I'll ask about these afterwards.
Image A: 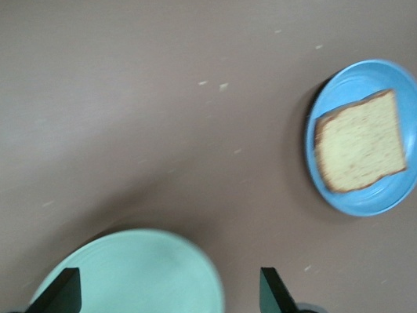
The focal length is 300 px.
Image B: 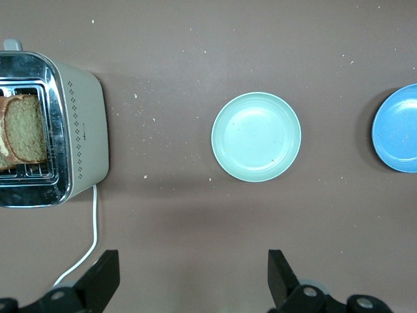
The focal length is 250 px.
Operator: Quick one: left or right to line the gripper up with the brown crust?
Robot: Left
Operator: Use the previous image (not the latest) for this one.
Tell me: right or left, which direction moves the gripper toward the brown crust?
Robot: Right
